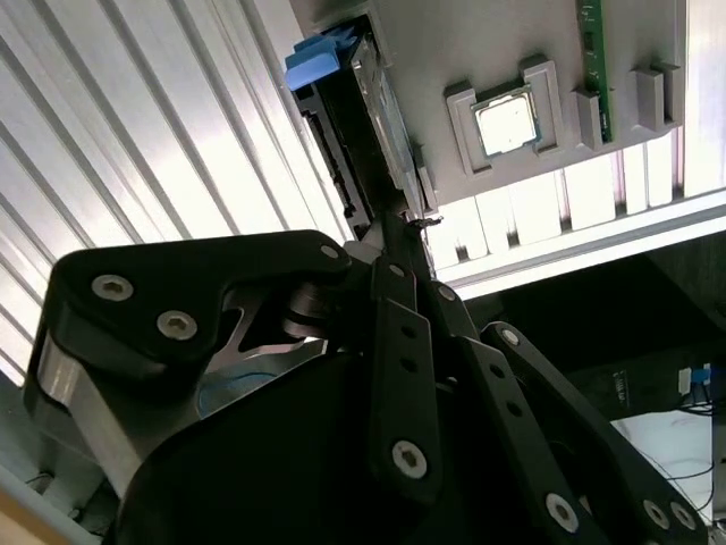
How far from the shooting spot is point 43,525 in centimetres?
68.9

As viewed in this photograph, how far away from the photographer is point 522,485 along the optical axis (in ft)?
0.220

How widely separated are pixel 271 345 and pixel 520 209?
0.271 meters

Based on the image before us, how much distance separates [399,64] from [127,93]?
0.590 ft

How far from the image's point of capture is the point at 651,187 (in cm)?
31.7

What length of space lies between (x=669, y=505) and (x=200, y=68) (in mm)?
311

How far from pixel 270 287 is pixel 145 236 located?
29.8 cm

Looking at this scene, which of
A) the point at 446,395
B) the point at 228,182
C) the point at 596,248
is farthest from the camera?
the point at 596,248

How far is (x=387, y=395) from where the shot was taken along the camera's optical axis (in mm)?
73

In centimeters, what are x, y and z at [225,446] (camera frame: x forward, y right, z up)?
(6.2, -1.9, -2.5)

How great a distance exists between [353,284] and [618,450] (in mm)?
66

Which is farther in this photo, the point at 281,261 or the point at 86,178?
the point at 86,178

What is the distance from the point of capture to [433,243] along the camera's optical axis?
34.8 centimetres

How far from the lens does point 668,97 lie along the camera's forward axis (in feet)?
0.849

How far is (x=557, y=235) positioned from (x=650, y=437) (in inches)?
54.31

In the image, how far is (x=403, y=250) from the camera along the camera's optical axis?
0.455 feet

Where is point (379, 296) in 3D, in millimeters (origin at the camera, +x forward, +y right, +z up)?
(102, 4, -6)

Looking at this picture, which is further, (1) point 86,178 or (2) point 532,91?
(1) point 86,178

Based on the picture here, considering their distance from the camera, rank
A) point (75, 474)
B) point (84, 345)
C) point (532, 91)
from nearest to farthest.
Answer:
point (84, 345) → point (532, 91) → point (75, 474)

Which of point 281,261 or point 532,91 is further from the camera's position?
point 532,91

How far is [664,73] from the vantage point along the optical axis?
0.255 meters

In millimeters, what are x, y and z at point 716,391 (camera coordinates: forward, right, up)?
(1037, 829, -283)

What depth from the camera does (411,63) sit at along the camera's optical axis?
0.897 feet
